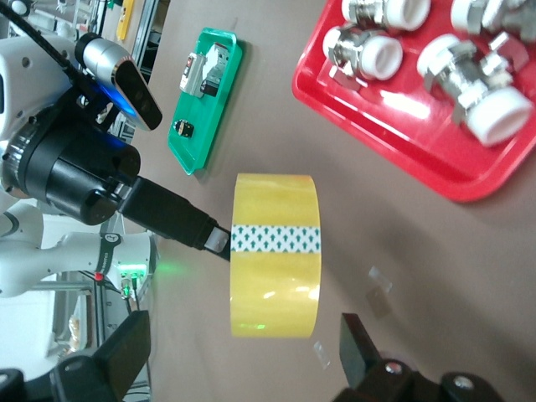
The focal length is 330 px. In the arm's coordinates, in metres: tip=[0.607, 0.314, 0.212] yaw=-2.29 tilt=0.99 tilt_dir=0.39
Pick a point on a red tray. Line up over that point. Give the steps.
Red tray: at (391, 115)
Spot straight below the gripper: (274, 318)
Gap right in the picture ≈ -0.033 m (measured in the arm's xy plane; from this camera angle, the point appears right of the landing spot)
Gap up in the picture ≈ 0.203 m
Picture right, in the arm's axes = (cos(yaw), sin(yaw)) = (cos(-2.29), sin(-2.29)) = (-0.659, -0.752)
Picture up, in the arm's axes = (-sin(yaw), cos(yaw)) = (0.752, -0.659)
Move = gap right × picture right + gap up × picture up = -0.033 × (-0.659, -0.752) + 0.203 × (0.752, -0.659) = (0.174, -0.109) m
Target = tip + move = (0.607, 0.314) + (0.174, -0.109) = (0.781, 0.205) m
Length of the move = √(0.174² + (-0.109)²) = 0.205 m
Lined up to begin with (within 0.02 m)? 0.205 ≥ 0.02, so no
